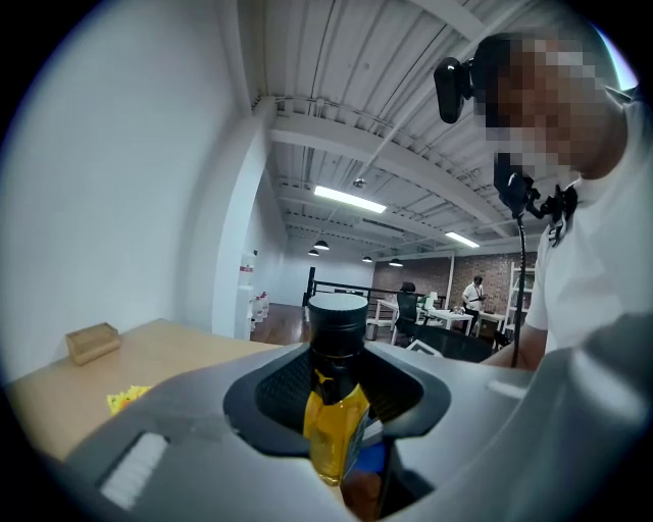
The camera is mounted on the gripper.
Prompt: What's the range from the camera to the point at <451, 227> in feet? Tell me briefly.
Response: The distance from the camera to the point at <451, 227> is 11.9 ft.

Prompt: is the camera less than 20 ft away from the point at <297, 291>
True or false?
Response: True

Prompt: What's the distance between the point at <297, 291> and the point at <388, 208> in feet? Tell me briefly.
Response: distance from the point at <297, 291> to the point at <388, 208> is roughly 10.8 ft

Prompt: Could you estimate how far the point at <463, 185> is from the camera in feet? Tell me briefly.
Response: The point at <463, 185> has a depth from the camera of 6.1 ft.

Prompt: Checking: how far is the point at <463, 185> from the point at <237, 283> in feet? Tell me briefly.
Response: The distance separating the point at <463, 185> and the point at <237, 283> is roughly 11.4 ft.

